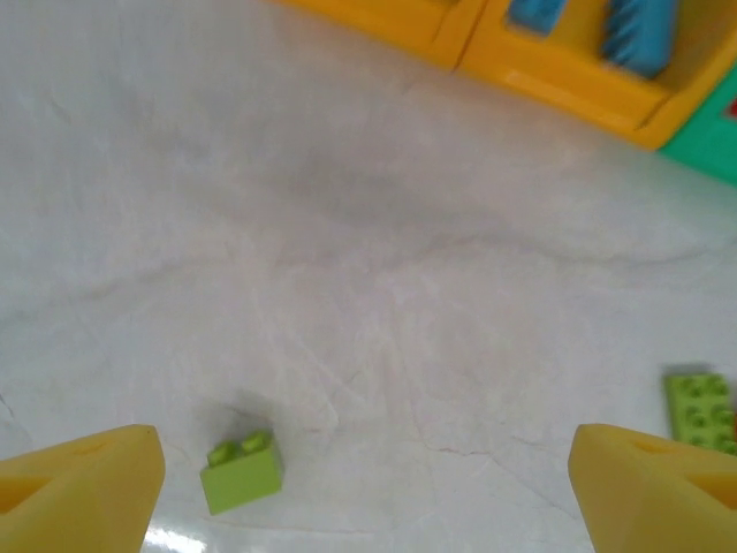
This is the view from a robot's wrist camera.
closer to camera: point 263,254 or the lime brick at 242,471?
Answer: the lime brick at 242,471
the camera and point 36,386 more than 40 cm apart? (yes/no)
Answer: no
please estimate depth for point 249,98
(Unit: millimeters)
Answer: 255 mm
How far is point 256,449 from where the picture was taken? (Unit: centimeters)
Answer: 20.5 cm
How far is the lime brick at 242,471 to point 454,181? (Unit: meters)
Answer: 0.188 m
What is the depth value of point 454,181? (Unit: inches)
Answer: 10.3 in
